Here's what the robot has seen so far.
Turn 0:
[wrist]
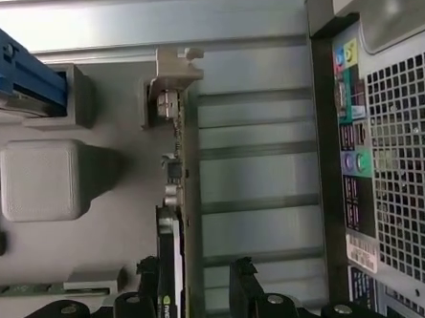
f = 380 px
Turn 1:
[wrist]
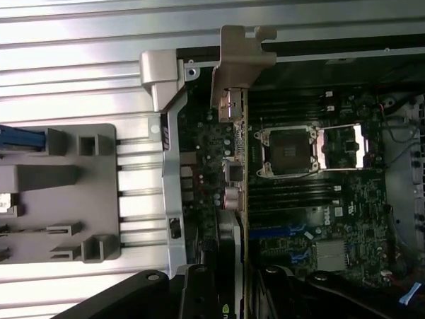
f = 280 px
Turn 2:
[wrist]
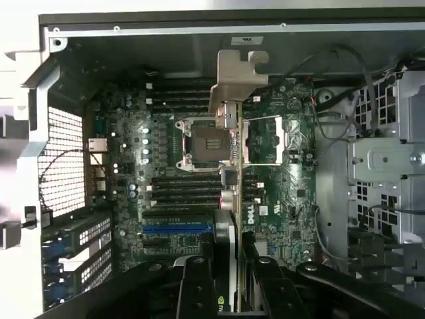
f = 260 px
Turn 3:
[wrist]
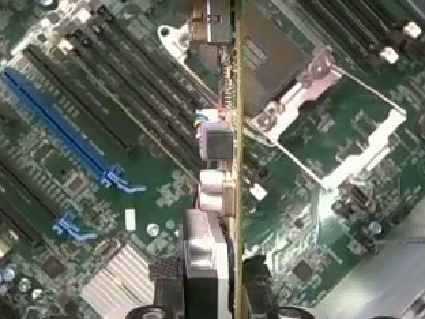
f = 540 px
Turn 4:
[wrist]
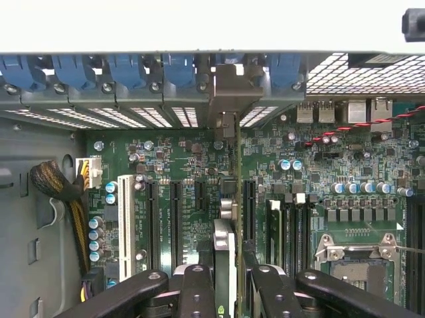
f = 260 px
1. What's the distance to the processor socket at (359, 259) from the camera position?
Approximately 22.4 cm
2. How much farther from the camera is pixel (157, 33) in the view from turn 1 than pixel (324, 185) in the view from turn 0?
16.0 cm
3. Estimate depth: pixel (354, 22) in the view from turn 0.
Approximately 23.8 cm
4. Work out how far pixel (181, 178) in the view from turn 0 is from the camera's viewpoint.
Approximately 19.2 cm
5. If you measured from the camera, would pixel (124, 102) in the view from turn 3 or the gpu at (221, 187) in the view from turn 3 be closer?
The gpu at (221, 187) in the view from turn 3
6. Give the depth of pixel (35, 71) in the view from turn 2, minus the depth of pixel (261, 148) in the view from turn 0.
-6.5 cm
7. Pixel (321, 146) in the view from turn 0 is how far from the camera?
Approximately 26.8 cm
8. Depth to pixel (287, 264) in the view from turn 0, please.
Approximately 28.5 cm
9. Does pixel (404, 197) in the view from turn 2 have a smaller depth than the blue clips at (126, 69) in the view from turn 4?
No
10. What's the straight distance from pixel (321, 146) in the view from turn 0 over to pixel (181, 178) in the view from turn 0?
Approximately 12.0 cm
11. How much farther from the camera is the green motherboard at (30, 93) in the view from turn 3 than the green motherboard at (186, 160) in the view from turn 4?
9.7 cm
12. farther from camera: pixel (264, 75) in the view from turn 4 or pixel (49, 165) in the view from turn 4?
Pixel (49, 165) in the view from turn 4
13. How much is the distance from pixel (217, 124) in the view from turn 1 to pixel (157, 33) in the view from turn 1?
Approximately 17.1 cm
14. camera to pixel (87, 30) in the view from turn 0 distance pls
Approximately 26.7 cm
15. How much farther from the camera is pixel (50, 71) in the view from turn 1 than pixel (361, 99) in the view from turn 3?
8.8 cm
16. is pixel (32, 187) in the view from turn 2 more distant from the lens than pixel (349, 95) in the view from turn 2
No
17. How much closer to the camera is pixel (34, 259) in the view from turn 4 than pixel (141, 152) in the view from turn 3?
17.2 cm
